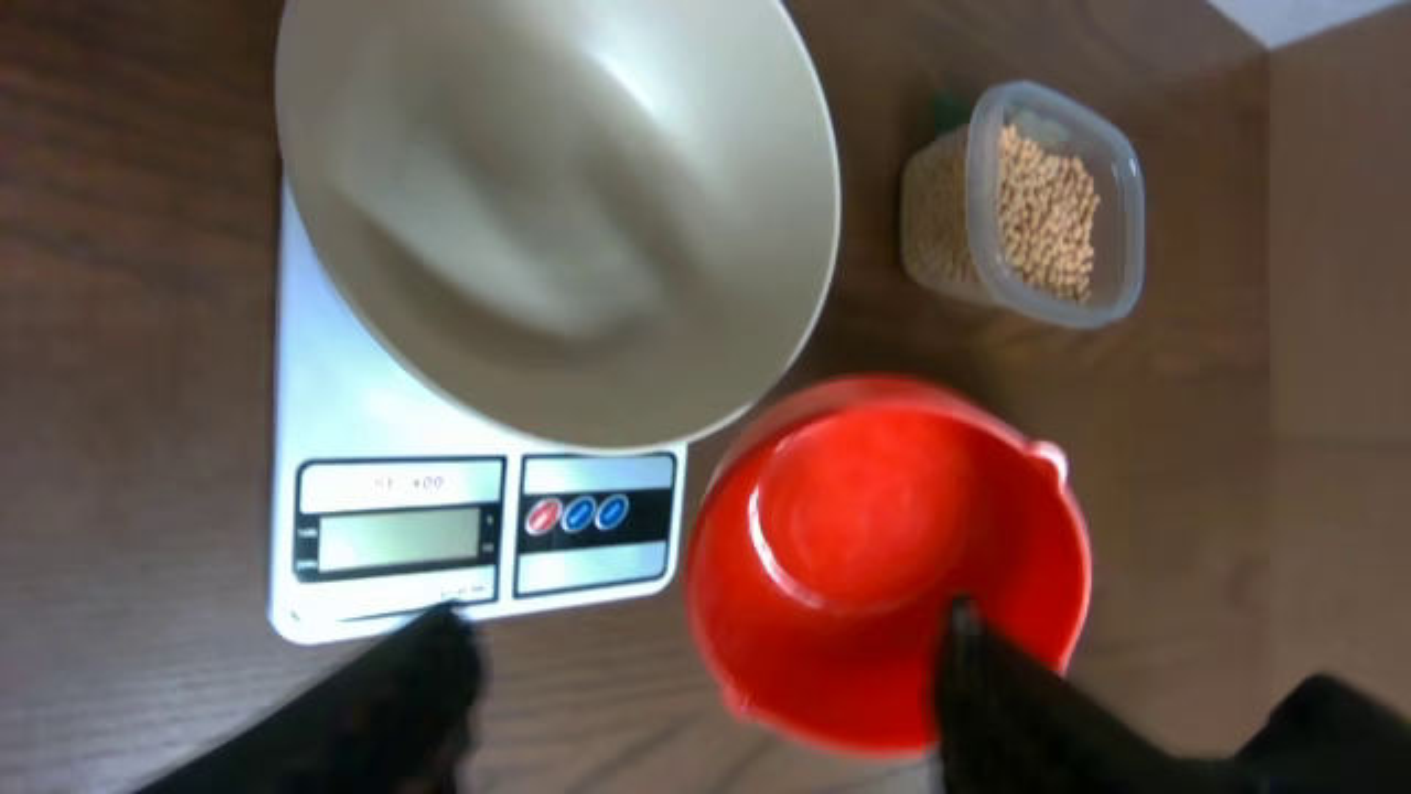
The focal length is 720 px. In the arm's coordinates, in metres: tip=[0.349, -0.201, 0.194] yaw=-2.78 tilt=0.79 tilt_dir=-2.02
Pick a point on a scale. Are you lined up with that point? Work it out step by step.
Scale: pixel (437, 508)
Where the gripper would land if lowered vertically: (391, 518)
Offset right in the image ≈ 0.015 m
Offset up in the image ≈ 0.003 m
Image right, in the arm's axes = (cos(yaw), sin(yaw)) = (cos(-2.78), sin(-2.78)) = (-0.935, -0.354)
Image up, in the arm's axes = (-sin(yaw), cos(yaw)) = (0.354, -0.935)
Move = offset right * image right + offset up * image up = 0.015 * (-0.935, -0.354) + 0.003 * (0.354, -0.935) = (-0.013, -0.008) m
New position = tip + move = (0.349, -0.201) + (-0.013, -0.008) = (0.336, -0.209) m
Distance to move = sqrt((-0.013)^2 + (-0.008)^2) = 0.015 m
Lined up (within 0.02 m)? 0.015 < 0.02, so yes
